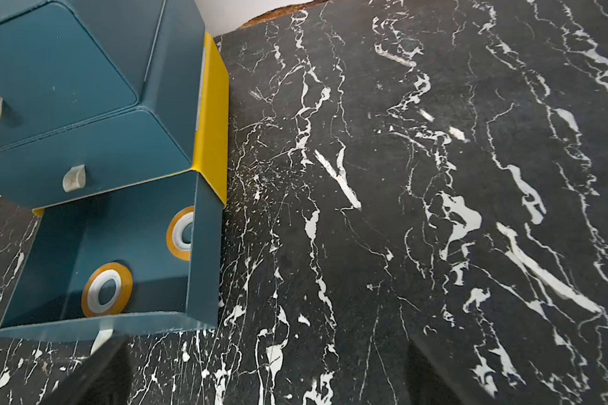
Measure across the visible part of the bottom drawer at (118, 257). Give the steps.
Actual size ≈ 19.7 cm
Edges: (23, 267), (219, 248)
Size in pixels = √((219 − 23)² + (267 − 248)²) = 197 px
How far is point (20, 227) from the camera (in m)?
0.431
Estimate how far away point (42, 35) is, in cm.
18.1
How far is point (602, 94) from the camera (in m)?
0.282
